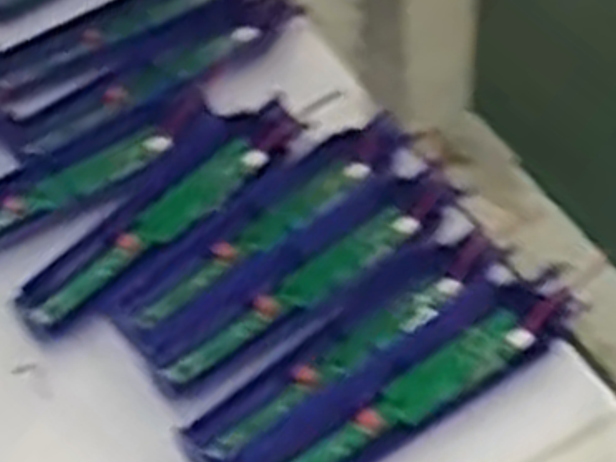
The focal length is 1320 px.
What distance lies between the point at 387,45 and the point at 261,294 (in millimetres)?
135

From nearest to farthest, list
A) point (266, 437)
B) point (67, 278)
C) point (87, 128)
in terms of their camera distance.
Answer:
1. point (266, 437)
2. point (67, 278)
3. point (87, 128)

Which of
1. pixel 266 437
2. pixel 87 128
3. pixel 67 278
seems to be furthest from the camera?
pixel 87 128

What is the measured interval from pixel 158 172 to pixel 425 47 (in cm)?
14.2

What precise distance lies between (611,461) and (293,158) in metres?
0.211

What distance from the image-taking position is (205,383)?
567 millimetres

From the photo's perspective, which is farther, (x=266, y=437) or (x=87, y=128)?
(x=87, y=128)

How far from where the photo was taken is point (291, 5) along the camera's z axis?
716mm

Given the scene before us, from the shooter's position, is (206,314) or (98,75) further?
(98,75)

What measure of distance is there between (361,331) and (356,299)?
0.018 metres

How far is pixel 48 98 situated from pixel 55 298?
13.0 centimetres

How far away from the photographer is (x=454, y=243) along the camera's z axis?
1.983 ft

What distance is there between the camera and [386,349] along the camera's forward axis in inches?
22.35

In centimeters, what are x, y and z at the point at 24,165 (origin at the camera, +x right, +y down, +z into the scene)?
(-14.0, -3.2, 65.4)

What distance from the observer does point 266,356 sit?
0.575 m

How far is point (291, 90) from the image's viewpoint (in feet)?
2.175

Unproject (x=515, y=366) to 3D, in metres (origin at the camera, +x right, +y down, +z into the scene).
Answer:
(0.089, 0.058, 0.565)

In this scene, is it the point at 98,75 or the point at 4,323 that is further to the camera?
the point at 98,75

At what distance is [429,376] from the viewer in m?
0.563

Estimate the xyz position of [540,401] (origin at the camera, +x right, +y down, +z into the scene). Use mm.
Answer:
(99, 72, 557)

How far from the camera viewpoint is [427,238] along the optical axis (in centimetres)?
60.8

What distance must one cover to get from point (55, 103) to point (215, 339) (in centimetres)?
17.2

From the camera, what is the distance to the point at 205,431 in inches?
21.70
